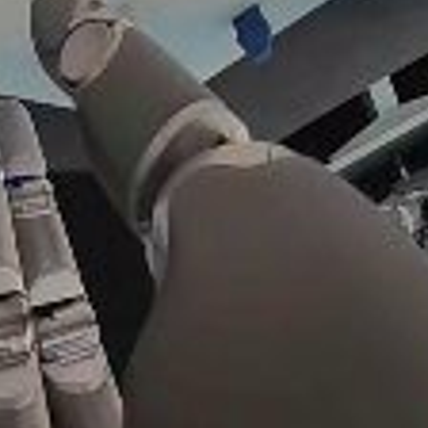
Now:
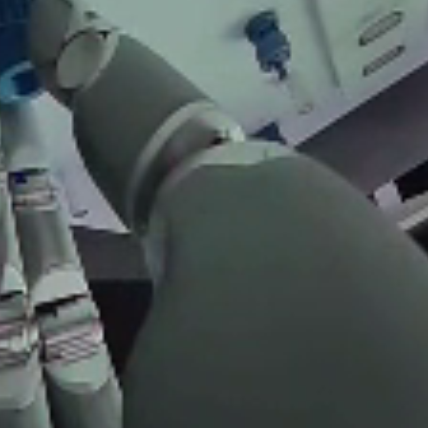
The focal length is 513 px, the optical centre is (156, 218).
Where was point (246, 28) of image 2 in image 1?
out of view
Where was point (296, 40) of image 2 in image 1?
out of view
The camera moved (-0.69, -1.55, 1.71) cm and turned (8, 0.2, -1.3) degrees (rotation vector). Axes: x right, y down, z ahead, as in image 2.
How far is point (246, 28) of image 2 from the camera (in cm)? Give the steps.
In image 1: out of view, so can't triangulate
Depth ≈ 18.9 cm
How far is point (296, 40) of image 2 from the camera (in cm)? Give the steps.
In image 1: out of view, so can't triangulate
Depth ≈ 21.2 cm
